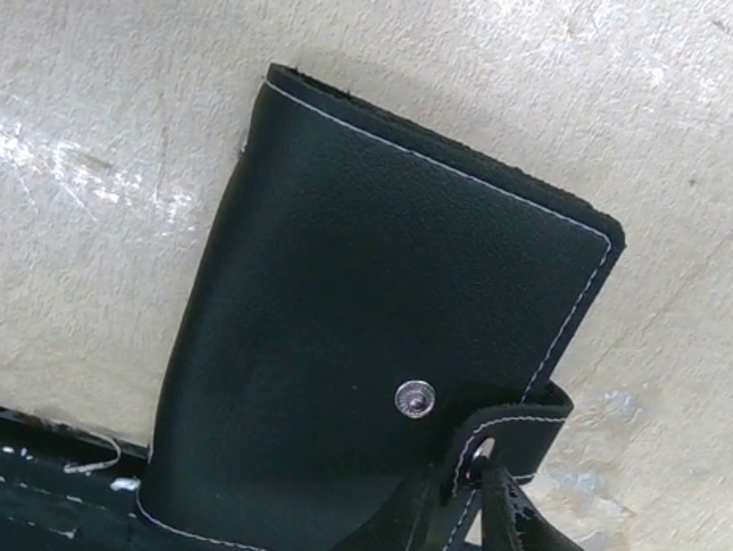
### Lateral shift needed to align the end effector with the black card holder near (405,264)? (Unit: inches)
left 0.4 in

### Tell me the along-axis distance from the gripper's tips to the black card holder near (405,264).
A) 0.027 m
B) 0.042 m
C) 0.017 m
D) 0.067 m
A

